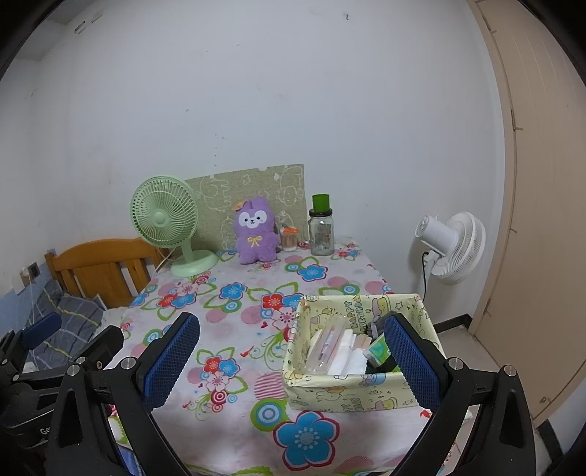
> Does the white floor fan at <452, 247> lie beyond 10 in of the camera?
Yep
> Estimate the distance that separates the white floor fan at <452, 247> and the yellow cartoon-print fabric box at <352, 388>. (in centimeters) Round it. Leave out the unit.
71
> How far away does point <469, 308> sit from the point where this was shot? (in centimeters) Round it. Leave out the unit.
108
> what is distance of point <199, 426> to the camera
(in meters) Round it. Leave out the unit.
0.23
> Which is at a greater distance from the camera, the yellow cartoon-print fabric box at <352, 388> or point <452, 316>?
point <452, 316>
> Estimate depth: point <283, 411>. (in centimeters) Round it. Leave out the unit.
26
